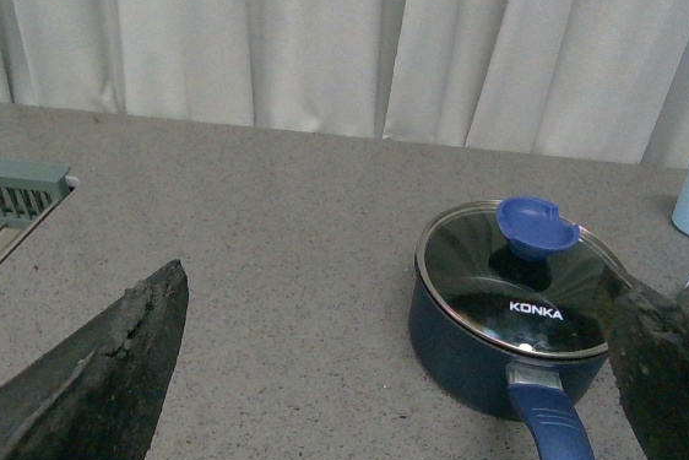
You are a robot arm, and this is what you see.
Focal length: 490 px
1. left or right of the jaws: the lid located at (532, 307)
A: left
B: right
B: right
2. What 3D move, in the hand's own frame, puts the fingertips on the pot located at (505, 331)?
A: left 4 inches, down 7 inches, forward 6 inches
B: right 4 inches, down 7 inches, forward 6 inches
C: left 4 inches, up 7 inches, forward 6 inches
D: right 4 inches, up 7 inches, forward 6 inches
B: right 4 inches, down 7 inches, forward 6 inches
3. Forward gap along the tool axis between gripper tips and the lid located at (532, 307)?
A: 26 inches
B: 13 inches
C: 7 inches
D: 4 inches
C: 7 inches
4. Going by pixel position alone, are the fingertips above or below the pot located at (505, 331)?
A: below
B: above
B: above
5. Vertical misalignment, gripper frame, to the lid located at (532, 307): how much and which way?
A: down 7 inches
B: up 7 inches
A: down 7 inches
